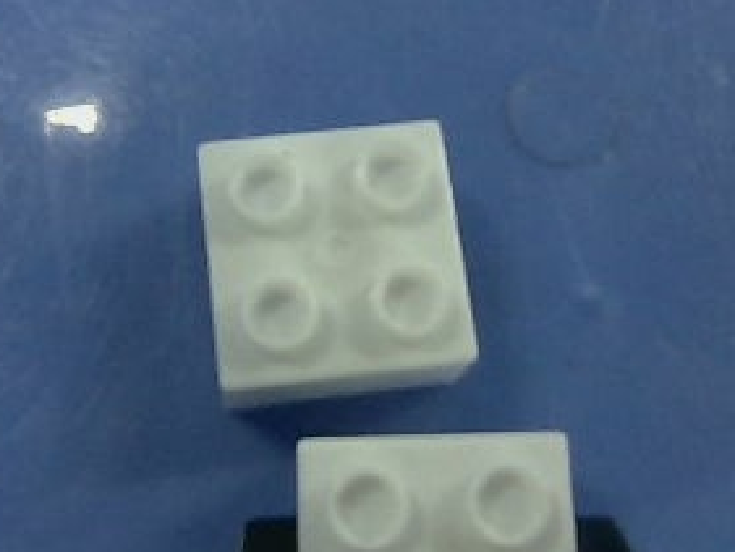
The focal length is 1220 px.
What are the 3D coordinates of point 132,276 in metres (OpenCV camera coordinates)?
(-0.033, 0.000, 0.172)

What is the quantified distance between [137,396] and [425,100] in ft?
0.20

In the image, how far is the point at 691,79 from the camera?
0.19 meters

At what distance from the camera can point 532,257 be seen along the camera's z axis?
178 millimetres

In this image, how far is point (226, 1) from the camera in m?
0.18

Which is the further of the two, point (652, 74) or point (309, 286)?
point (652, 74)

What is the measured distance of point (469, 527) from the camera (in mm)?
146

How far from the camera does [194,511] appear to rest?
165mm

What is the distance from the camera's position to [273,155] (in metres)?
0.16

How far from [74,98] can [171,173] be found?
0.02 meters

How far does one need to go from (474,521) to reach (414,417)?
29 mm

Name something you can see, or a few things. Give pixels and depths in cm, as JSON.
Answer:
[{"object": "loose block", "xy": [338, 260], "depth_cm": 15.6}]

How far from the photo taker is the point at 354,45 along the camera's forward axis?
0.18 meters

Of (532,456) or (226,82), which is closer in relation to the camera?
(532,456)

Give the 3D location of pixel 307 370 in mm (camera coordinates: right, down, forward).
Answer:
(-7, 12, 153)

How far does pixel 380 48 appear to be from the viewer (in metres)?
0.18

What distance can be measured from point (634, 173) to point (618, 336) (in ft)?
0.08

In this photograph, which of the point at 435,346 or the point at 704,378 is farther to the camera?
the point at 704,378
